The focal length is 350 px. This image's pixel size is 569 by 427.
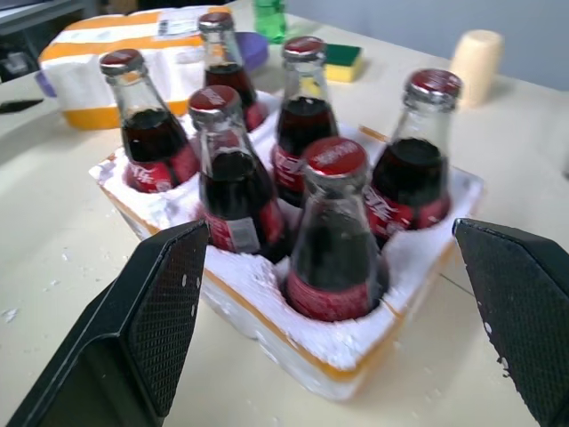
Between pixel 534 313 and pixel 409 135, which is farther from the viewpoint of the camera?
pixel 409 135

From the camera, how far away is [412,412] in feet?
0.794

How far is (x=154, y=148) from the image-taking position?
0.245 metres

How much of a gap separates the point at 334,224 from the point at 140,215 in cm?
14.4

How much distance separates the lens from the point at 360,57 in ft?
1.865

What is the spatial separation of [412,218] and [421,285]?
42 mm

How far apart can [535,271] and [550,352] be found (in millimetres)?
15

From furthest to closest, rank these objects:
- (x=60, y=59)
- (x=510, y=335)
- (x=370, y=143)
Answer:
(x=60, y=59) → (x=370, y=143) → (x=510, y=335)

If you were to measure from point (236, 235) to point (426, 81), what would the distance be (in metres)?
0.136

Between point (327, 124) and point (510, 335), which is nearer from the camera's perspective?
point (510, 335)

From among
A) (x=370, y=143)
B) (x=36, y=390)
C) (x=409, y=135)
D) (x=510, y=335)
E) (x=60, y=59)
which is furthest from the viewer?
(x=60, y=59)

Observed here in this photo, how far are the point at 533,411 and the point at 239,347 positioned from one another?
0.239 metres

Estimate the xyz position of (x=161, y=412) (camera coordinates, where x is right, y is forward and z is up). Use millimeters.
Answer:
(-23, 68, -39)

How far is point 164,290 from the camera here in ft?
0.231

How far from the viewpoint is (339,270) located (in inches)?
6.65

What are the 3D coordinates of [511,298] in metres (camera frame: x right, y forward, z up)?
(0.050, 0.075, -0.018)

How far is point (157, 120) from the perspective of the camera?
24.3 centimetres

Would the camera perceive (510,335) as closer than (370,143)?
Yes

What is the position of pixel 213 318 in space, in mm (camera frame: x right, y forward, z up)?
(-57, 298, -90)

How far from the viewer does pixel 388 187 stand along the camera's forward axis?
0.211 m

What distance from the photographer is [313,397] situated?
25.3cm

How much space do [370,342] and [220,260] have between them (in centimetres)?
9.4

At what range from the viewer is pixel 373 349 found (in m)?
0.170
